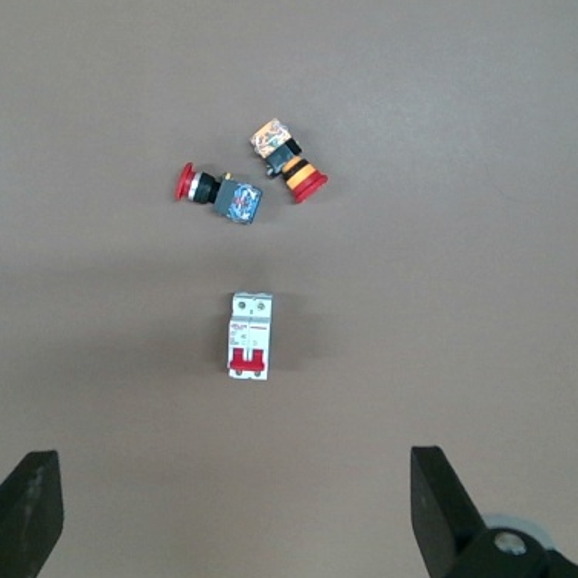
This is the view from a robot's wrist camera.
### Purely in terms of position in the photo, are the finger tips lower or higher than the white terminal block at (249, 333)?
lower

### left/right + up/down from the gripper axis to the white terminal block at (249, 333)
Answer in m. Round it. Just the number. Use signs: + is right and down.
(-0.01, 0.06)

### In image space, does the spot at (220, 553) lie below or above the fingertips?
below

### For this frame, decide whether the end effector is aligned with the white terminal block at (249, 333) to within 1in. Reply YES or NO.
NO

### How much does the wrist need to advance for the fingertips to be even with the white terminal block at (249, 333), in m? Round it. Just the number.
0.36

